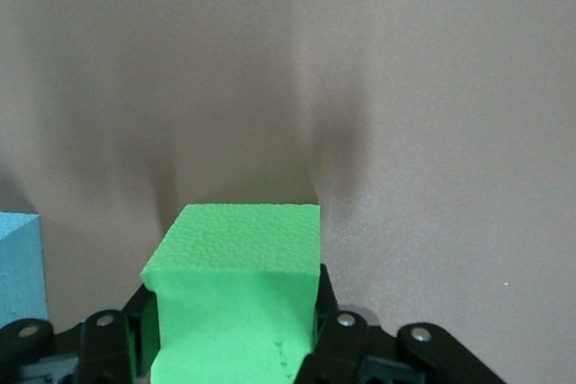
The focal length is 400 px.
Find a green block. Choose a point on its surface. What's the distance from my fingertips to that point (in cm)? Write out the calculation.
Where the fingertips would meet: at (239, 298), depth ≈ 16.4 cm
Green block: at (233, 272), depth ≈ 12.4 cm
Ahead = object depth − fingertip depth = 12.4 − 16.4 = -4.0 cm
Right of the fingertips ≈ 0.1 cm
Down from the fingertips ≈ -2.3 cm
Straight-line distance = √(ahead² + right² + down²) = √((-4.0)² + 0.1² + (-2.3)²) = 4.6 cm
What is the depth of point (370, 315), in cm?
18.1
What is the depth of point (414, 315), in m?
0.186
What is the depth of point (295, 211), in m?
0.170
